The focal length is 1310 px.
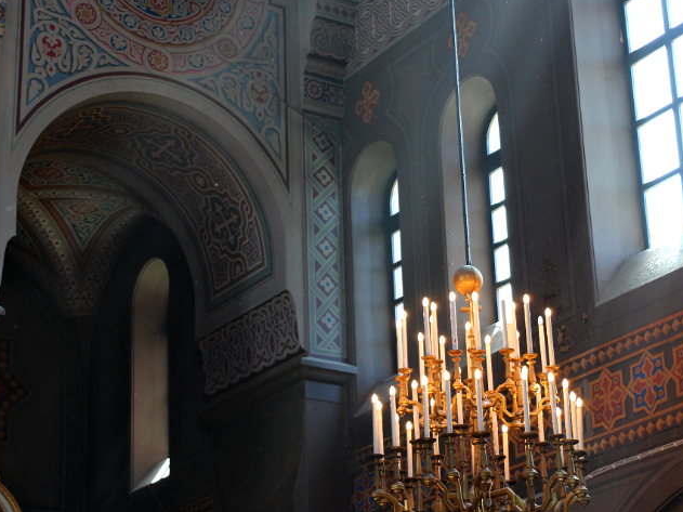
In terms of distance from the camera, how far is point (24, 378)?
40.8ft

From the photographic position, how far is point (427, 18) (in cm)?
933

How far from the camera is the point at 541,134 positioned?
26.6ft

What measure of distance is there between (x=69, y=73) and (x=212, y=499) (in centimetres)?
351

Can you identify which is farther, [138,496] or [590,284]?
[138,496]

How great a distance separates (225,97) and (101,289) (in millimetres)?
3825

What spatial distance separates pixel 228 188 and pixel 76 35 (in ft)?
5.46

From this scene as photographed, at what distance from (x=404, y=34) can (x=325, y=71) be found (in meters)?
0.79

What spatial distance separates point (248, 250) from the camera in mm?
9913

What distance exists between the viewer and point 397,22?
965 cm

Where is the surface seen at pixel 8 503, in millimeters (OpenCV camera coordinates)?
(-2624, 1951, 10246)

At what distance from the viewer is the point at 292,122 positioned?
9888 millimetres

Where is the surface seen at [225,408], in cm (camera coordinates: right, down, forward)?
(-89, 118, 1007)

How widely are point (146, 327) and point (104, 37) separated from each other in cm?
384

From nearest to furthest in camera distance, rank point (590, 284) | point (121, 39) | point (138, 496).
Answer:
point (590, 284), point (121, 39), point (138, 496)

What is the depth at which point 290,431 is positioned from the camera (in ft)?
30.7

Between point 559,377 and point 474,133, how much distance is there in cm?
218

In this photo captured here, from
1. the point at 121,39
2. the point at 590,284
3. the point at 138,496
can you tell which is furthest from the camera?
the point at 138,496

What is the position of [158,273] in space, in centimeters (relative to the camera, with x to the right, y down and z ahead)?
(-174, 16, 1237)

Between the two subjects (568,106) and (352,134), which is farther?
(352,134)

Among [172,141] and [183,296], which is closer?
[172,141]

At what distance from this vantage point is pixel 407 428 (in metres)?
6.01

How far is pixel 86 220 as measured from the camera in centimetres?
1226
